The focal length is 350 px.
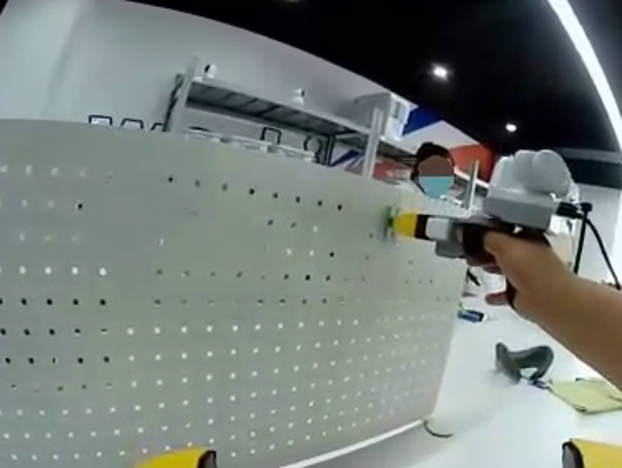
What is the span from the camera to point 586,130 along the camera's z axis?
3451 mm

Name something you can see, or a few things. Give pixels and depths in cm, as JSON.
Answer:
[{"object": "white perforated mounting plate", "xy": [177, 312], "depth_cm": 29.7}]

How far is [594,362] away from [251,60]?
3.074m

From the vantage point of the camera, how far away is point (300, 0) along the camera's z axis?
2.573m

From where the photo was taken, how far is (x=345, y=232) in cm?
38.4

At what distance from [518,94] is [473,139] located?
117.7cm

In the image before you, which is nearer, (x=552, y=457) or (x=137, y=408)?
(x=137, y=408)

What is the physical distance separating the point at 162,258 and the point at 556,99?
4.261 m

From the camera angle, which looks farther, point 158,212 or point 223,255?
point 223,255

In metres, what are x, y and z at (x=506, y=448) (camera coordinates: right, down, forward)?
(0.310, 0.350, 0.432)

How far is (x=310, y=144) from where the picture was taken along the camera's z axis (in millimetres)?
3129

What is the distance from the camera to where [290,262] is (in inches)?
13.88

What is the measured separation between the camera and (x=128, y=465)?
0.269 m

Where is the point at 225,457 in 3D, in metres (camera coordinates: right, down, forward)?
(-0.109, 0.241, 0.331)

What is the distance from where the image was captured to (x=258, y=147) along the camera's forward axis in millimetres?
2252

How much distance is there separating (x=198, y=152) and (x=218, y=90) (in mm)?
2101

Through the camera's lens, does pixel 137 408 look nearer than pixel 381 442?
Yes

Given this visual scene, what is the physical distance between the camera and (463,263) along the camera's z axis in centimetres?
51.4
